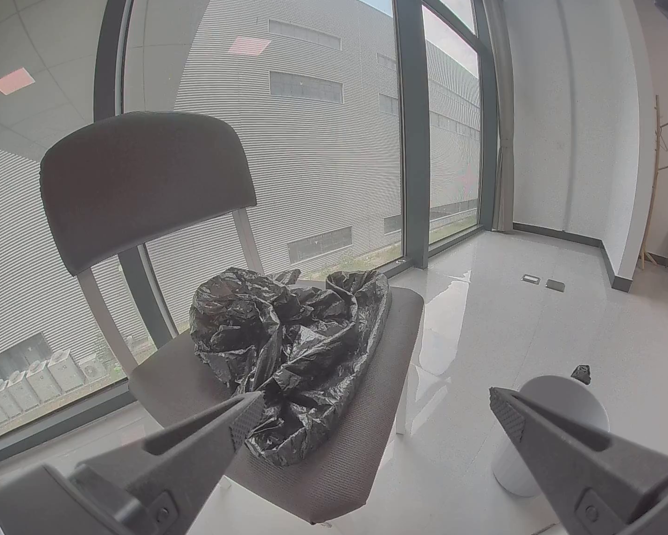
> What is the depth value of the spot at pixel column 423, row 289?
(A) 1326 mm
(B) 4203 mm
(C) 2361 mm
A
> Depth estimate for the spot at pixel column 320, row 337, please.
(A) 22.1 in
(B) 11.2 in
B
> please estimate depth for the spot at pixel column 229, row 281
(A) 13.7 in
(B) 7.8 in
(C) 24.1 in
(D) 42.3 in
A
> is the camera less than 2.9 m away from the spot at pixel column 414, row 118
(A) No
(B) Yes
B
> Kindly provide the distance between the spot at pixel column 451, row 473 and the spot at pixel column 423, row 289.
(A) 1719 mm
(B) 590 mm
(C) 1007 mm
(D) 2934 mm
C
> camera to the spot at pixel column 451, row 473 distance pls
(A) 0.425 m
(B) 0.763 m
A
